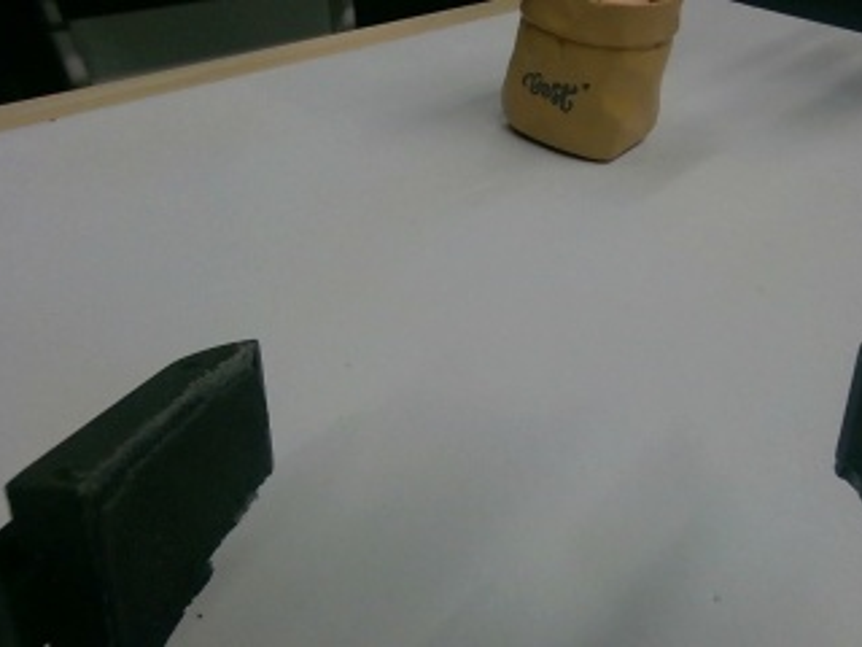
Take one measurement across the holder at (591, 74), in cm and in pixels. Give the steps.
True size ≈ 7.7 cm
Edges: (512, 53), (659, 86)
Size in the image = √((659 - 512)² + (86 - 53)²) = 151 px
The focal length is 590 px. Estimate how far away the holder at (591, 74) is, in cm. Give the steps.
Depth = focal length × true size / size in the image = 590 × 7.7 / 151 = 30.1 cm
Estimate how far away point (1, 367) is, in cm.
18.0
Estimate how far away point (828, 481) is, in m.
0.171
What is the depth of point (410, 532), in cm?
15.0
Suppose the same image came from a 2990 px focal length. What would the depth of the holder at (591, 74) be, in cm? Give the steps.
Depth = focal length × true size / size in the image = 2990 × 7.7 / 151 = 152.5 cm
